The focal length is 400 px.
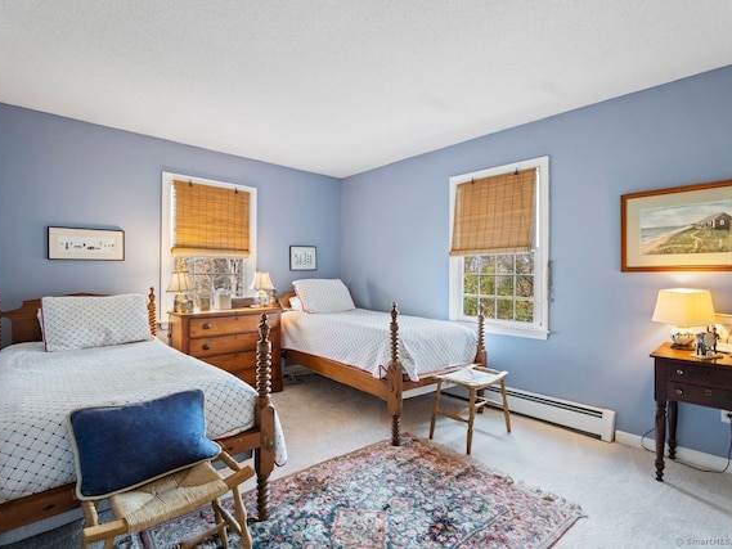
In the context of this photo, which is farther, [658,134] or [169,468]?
[658,134]

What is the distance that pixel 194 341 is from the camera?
3660 millimetres

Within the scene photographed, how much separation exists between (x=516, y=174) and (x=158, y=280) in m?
3.55

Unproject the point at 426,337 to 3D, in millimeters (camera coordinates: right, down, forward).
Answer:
(491, 511, 3224)

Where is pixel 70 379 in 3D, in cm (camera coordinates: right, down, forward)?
(-151, 54, 205)

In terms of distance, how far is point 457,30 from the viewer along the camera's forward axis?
2.15 meters

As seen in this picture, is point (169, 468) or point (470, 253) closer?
point (169, 468)

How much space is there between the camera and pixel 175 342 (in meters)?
3.74

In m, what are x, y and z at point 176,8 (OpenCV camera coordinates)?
(-0.94, -1.33, 2.00)

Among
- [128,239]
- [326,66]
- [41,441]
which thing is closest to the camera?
[41,441]

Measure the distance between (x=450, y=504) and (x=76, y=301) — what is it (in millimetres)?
3020

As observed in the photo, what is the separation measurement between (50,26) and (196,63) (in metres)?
0.72

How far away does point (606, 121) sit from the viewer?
3.00 m

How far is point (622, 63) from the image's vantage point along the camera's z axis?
97.5 inches

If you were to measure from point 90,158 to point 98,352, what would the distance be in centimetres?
188

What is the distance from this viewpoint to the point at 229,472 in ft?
8.41

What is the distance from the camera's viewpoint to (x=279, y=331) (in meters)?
4.31

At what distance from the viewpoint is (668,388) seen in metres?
2.38

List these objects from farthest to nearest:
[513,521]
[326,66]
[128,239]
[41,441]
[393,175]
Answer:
1. [393,175]
2. [128,239]
3. [326,66]
4. [513,521]
5. [41,441]

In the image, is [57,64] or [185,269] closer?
[57,64]

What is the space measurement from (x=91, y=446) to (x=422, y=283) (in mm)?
3356

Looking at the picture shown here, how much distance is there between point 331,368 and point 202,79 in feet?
8.18

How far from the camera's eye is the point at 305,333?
4.06 metres
